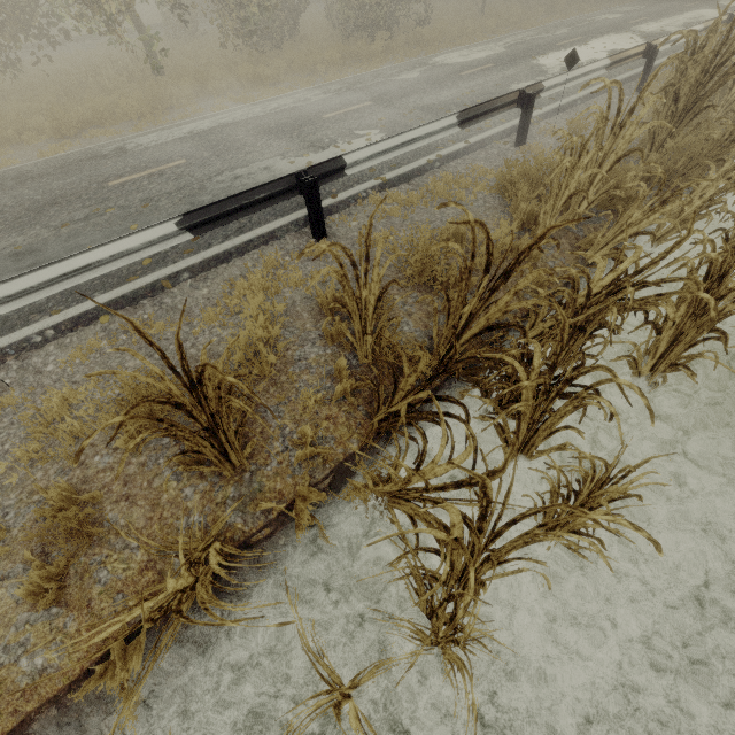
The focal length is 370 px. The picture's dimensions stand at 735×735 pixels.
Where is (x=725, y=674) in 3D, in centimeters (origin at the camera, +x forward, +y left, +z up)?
(248, -241, -207)

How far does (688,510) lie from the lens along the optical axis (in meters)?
3.20

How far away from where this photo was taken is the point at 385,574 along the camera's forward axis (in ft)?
9.79

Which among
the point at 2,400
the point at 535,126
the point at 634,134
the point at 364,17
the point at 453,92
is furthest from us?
the point at 364,17

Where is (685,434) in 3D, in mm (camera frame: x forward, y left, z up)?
(3684, -3183, -673)

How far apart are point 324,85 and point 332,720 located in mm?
14740

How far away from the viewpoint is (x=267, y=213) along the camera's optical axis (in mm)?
5953

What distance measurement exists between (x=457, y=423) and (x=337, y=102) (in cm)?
993

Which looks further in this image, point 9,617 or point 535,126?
point 535,126

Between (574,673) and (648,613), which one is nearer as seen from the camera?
(574,673)

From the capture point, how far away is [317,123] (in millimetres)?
8695

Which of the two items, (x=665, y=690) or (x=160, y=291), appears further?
(x=160, y=291)

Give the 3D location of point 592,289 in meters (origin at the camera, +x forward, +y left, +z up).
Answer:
(3.29, -2.01, 0.70)

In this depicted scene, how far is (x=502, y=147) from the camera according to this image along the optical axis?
7.54m

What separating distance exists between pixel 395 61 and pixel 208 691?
1761 cm

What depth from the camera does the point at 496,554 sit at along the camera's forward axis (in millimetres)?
2098

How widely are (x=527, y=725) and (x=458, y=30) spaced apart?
2359 cm

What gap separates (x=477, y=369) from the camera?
3.72 metres

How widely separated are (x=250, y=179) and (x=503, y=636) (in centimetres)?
748

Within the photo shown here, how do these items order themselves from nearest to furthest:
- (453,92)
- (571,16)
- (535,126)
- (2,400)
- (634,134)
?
(2,400) → (634,134) → (535,126) → (453,92) → (571,16)

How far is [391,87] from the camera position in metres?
10.5

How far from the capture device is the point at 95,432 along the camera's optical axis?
1.69 metres

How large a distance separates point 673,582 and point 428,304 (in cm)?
332
